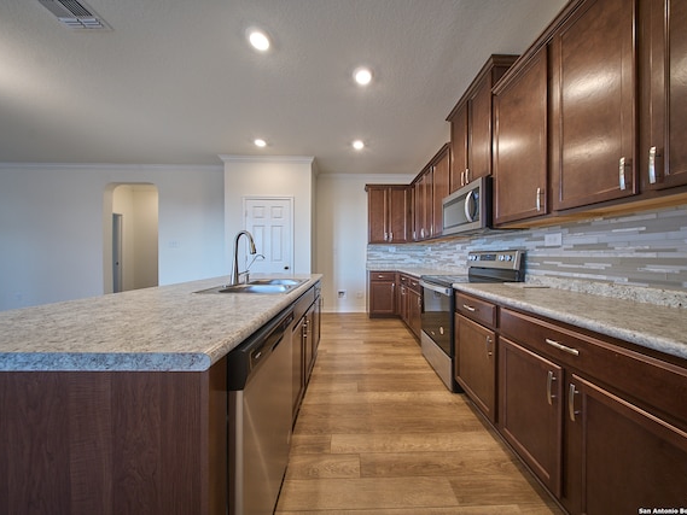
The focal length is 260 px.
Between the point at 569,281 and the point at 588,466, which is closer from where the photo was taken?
the point at 588,466

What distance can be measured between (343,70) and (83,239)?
17.4 feet

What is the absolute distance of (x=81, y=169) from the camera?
4769 millimetres

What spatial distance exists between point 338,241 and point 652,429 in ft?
14.6

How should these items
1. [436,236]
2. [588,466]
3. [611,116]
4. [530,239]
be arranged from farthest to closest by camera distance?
1. [436,236]
2. [530,239]
3. [611,116]
4. [588,466]

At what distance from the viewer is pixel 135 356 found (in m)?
0.59

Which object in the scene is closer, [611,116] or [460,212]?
[611,116]

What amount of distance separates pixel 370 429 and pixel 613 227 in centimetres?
178

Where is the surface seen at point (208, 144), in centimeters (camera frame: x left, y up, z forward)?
(184, 157, 374)

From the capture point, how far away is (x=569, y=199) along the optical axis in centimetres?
125

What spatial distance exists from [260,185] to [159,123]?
54.4 inches

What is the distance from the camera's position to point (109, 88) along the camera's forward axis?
2544mm

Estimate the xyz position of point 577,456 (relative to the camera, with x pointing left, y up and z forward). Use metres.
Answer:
(-0.86, -0.73, 0.91)

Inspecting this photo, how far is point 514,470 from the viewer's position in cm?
128

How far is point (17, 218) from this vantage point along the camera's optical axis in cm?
480

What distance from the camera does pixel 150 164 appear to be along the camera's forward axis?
15.4 ft

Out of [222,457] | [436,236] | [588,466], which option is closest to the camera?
[222,457]

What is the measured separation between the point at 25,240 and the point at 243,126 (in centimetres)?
473

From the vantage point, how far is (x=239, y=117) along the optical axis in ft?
9.75

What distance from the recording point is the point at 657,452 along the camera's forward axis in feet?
2.19

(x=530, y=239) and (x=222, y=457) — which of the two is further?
(x=530, y=239)

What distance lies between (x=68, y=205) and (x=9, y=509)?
5.93 meters

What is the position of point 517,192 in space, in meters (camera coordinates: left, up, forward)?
(-1.11, 0.41, 1.61)
